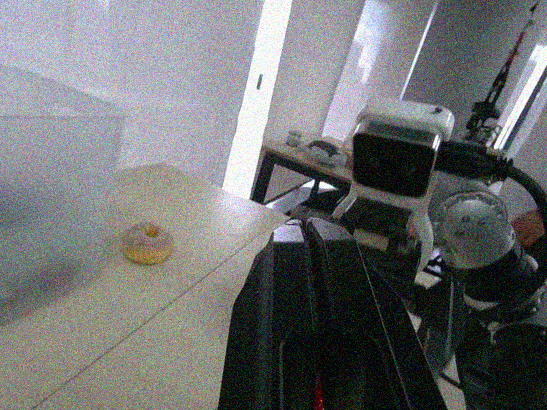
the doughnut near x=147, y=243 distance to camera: 0.491 metres
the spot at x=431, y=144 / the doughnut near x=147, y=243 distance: 0.431 metres
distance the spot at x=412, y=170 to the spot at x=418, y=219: 0.033 metres
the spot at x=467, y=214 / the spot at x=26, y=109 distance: 0.548 metres
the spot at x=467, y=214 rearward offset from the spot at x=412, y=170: 0.072 metres
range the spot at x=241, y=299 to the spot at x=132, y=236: 0.476 metres
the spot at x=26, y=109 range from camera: 0.459 metres
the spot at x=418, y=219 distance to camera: 0.192 metres
